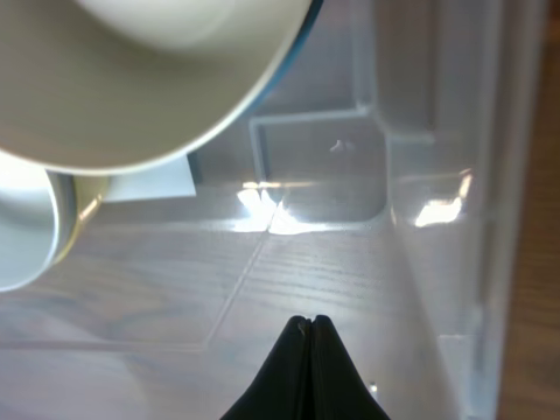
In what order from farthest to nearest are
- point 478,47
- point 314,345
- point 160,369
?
1. point 160,369
2. point 478,47
3. point 314,345

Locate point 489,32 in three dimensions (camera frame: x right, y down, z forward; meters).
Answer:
(0.099, -0.084, 0.170)

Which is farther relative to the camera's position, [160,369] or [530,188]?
[160,369]

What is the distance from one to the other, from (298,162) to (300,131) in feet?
0.060

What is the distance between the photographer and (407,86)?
0.188 metres

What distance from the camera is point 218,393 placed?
12.31 inches

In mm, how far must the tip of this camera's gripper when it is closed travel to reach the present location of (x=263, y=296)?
170

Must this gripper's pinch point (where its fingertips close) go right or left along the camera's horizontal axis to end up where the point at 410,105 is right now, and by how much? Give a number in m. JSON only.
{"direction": "right", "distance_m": 0.061}

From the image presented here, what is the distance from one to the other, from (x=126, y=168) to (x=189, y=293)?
15.0 cm

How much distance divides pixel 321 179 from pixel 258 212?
0.045 m

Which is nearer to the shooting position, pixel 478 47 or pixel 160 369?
pixel 478 47

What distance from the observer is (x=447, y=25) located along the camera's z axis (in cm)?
17.3

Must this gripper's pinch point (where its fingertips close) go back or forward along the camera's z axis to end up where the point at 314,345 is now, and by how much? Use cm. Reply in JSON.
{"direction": "back", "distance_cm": 1.7}

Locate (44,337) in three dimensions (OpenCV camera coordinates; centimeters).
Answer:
(-19.3, 10.5, 32.4)

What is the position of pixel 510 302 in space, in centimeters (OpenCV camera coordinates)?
(14.4, 5.8, 22.7)

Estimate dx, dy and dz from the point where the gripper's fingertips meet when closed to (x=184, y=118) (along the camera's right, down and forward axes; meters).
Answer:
(-0.044, -0.071, 0.058)

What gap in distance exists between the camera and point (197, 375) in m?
0.308

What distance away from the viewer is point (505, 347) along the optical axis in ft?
0.791

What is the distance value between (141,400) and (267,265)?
19.1 centimetres

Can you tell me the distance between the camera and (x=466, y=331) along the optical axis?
0.794 ft

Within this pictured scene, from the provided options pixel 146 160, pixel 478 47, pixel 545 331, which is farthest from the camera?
pixel 545 331

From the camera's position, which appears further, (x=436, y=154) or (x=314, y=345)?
(x=436, y=154)

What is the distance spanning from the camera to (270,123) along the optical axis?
21.0 centimetres

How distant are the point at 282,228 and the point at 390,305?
0.088 m

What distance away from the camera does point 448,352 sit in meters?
0.252

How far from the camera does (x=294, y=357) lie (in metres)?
0.073

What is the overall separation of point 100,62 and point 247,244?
12.8cm
